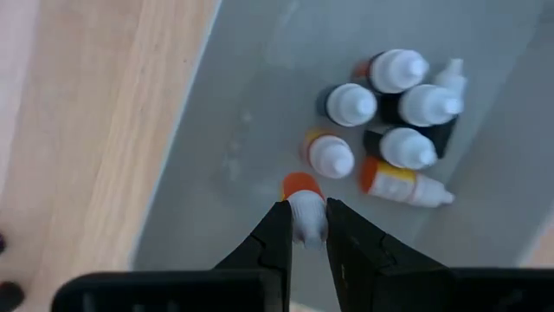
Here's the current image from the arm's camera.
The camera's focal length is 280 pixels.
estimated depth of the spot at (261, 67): 145 millimetres
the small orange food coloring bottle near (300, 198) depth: 106 millimetres
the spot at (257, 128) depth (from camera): 153 millimetres
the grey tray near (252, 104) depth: 150 millimetres
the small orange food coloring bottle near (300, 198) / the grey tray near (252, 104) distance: 66 millimetres
